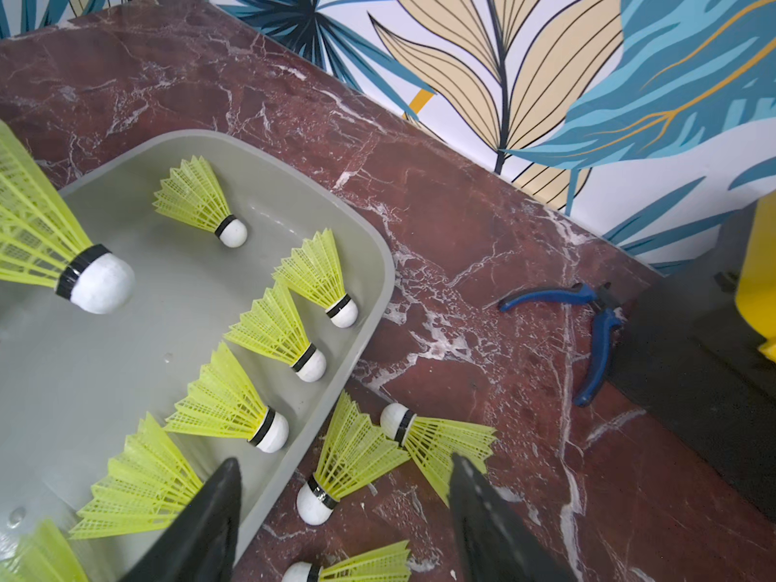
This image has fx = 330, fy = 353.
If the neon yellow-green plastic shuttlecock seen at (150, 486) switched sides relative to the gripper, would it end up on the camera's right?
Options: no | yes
yes
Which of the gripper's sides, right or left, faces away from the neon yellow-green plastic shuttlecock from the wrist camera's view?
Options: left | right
right
